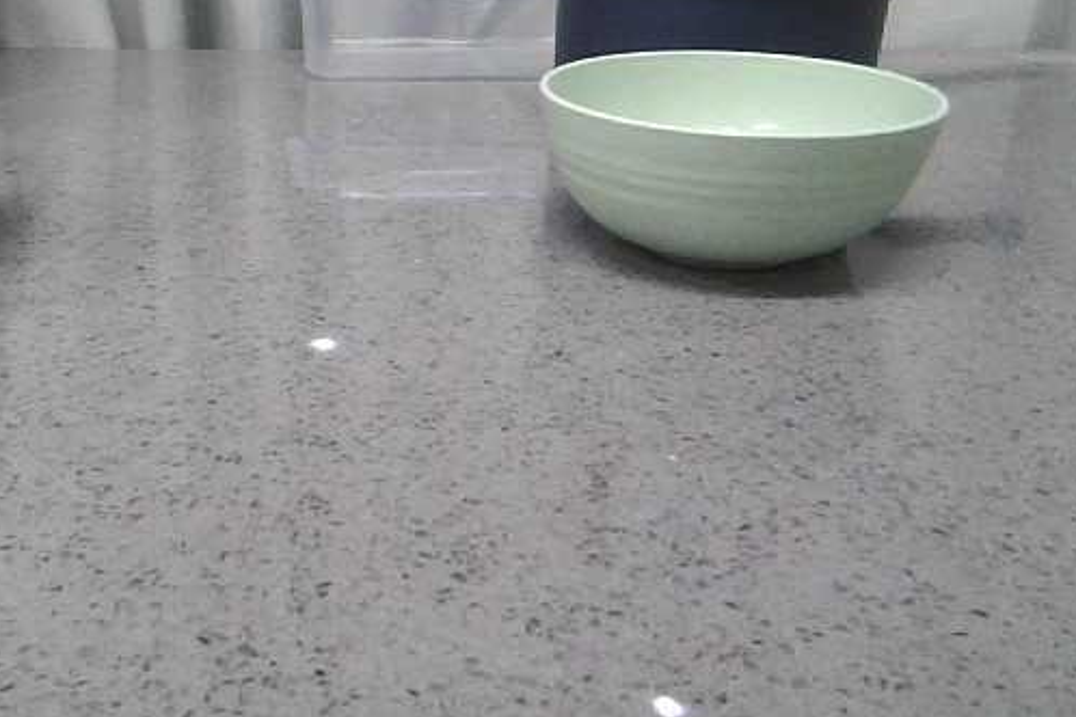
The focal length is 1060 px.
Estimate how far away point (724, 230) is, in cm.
33.0
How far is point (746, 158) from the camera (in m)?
0.314
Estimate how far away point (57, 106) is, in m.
0.761
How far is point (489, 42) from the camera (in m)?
0.782
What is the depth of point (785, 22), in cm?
47.3
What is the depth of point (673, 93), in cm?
43.2
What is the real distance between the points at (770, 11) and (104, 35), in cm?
46.8
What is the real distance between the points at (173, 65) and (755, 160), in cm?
54.1
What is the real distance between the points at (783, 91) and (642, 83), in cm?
5.5
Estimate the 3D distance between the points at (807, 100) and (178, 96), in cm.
48.5
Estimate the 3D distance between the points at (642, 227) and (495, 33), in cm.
47.0
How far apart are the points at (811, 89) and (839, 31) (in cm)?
8.9
